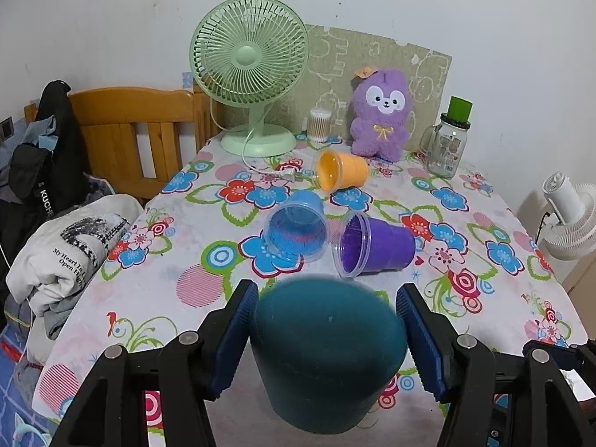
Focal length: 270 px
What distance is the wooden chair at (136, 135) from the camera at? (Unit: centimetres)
67.1

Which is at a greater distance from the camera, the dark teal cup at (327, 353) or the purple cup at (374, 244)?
purple cup

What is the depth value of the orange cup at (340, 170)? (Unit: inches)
16.6

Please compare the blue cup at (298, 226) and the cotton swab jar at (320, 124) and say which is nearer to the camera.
blue cup

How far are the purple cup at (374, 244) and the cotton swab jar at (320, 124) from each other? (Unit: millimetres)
434

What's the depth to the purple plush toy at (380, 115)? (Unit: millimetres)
567

